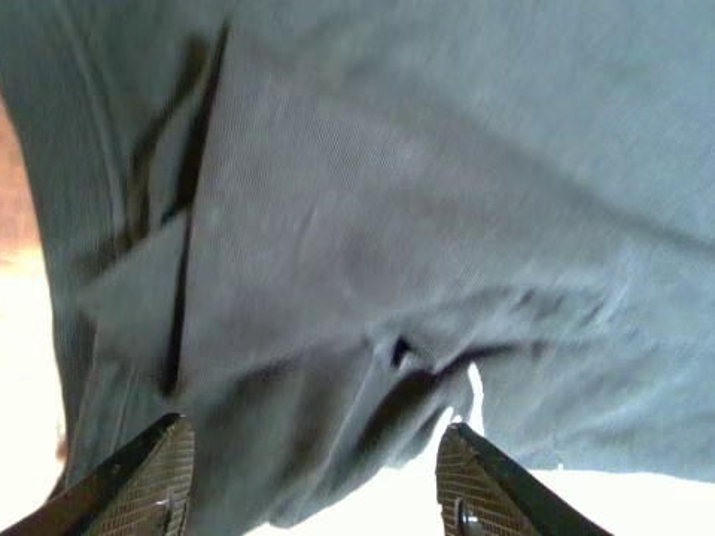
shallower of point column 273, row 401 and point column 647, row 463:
point column 273, row 401
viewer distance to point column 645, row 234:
184 mm
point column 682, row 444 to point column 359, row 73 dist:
217 mm
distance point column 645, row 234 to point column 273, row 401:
146 mm
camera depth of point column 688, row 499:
240 mm
